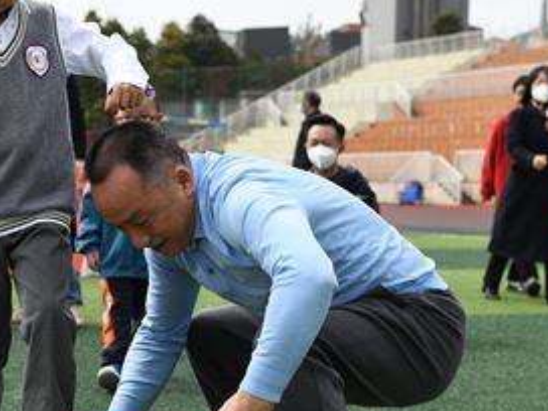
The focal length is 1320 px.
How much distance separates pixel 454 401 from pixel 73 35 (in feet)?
8.56

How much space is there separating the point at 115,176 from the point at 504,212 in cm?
791

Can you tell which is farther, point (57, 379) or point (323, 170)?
point (323, 170)

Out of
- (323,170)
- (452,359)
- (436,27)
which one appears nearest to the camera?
(452,359)

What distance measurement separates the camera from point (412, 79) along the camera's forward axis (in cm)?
4598

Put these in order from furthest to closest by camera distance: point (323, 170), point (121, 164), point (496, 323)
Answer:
point (496, 323) → point (323, 170) → point (121, 164)

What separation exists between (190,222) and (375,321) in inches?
21.8

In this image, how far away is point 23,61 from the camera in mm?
3655

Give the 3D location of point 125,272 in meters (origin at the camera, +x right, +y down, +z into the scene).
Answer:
(-0.70, 0.32, 6.23)

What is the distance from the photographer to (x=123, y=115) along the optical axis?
3660mm

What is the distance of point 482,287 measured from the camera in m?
11.4

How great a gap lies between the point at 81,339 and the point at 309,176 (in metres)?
4.81

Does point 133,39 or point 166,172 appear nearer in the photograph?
point 166,172

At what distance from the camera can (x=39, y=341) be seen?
360cm

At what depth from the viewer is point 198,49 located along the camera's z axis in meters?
65.6

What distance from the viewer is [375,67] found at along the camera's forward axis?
163 feet

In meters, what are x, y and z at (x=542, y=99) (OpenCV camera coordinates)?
(2.04, -0.80, 10.36)

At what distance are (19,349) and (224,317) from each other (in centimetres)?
411

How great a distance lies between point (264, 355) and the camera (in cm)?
272

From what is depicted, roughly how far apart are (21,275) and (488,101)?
35.3 metres

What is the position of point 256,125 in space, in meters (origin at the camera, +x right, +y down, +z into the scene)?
(-0.60, -2.71, 45.28)

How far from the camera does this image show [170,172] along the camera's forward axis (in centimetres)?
292

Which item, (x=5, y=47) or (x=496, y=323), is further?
(x=496, y=323)
